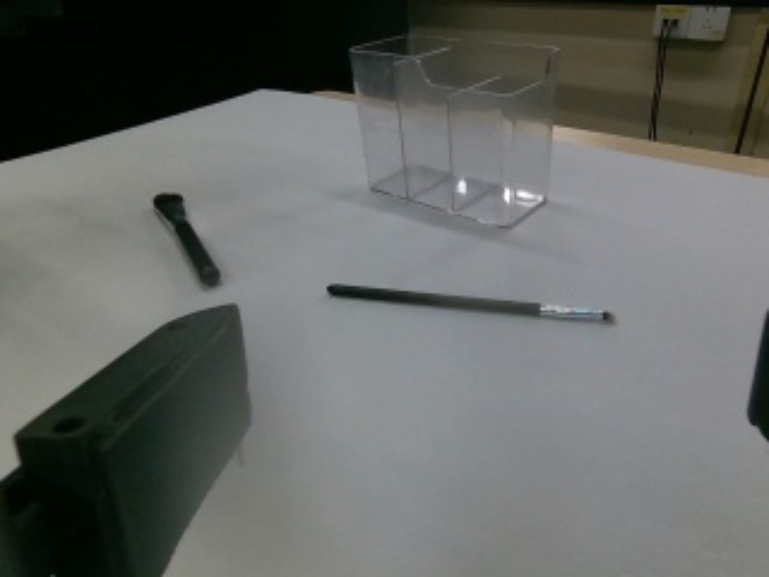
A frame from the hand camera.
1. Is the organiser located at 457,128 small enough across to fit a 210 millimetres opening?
Yes
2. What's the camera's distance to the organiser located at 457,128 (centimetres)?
31.7
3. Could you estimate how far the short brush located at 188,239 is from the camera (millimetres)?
328
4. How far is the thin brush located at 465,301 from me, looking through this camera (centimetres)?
26.8
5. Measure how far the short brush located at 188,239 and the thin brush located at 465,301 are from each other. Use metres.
0.186
